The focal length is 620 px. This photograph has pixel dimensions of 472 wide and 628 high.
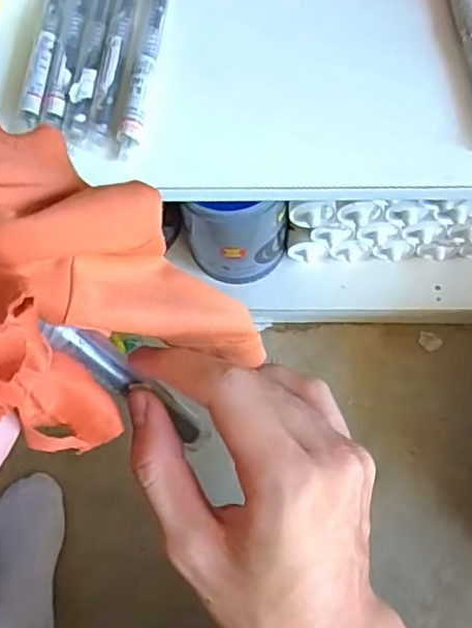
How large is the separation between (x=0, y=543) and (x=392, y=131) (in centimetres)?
57.4

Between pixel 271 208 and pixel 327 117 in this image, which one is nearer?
pixel 327 117

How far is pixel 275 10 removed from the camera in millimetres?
546

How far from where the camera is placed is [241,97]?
57.6 centimetres

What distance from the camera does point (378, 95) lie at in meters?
0.552

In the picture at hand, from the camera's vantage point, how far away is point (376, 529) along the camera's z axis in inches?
27.00

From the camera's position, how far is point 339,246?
714 mm

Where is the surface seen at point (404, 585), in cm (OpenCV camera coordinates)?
(18.7, 30.1, 66.4)

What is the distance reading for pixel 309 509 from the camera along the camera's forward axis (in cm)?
20.5

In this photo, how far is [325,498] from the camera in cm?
20.9

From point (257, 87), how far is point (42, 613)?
0.552 meters

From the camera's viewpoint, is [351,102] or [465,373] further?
[465,373]

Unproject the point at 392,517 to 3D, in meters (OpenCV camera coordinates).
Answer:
(0.180, 0.234, 0.691)

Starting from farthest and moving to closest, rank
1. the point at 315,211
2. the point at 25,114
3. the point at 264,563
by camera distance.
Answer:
the point at 315,211
the point at 25,114
the point at 264,563

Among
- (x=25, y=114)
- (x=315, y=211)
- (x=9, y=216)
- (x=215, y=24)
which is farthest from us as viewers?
(x=315, y=211)

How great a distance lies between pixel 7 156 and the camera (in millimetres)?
198

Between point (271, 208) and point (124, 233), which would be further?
point (271, 208)

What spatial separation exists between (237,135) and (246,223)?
0.092 metres

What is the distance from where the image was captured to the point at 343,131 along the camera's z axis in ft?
1.875

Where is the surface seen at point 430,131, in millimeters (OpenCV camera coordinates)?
(167, -156, 538)

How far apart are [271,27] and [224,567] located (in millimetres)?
476

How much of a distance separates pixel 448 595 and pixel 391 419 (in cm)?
20.3

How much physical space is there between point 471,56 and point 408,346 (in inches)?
15.35
